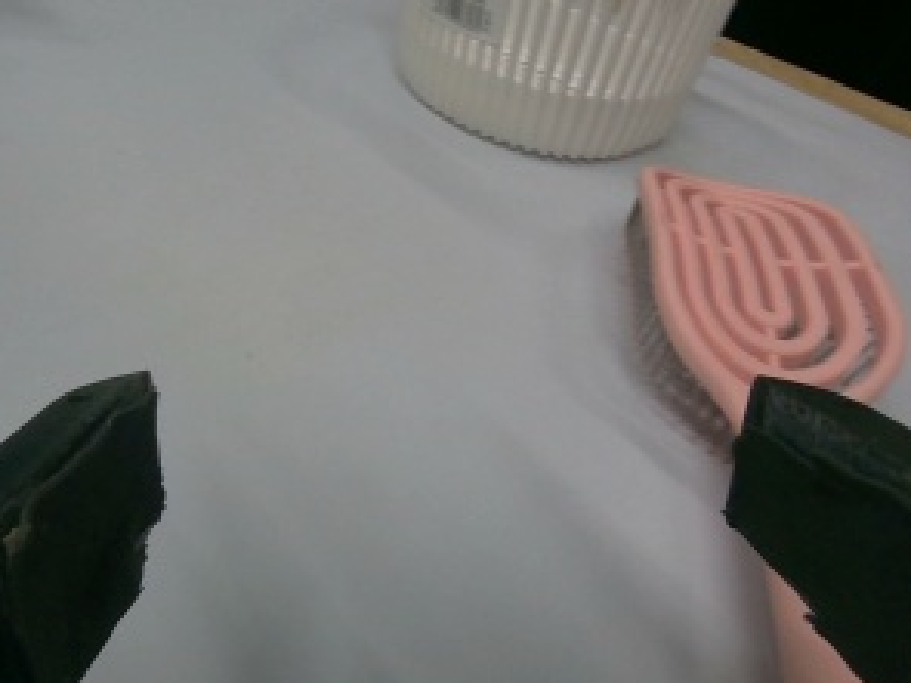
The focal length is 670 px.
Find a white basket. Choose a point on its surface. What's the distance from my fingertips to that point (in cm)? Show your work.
Where the fingertips would meet: at (428, 409), depth ≈ 11.2 cm
White basket: at (560, 75), depth ≈ 27.9 cm
Ahead = object depth - fingertip depth = 27.9 - 11.2 = 16.7 cm
Right of the fingertips ≈ 6.8 cm
Down from the fingertips ≈ -12.9 cm
Total distance = √(ahead² + right² + down²) = √(16.7² + 6.8² + (-12.9)²) = 22.2 cm
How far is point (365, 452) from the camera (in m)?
0.189
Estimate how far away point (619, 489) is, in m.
0.187
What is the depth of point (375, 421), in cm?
19.6
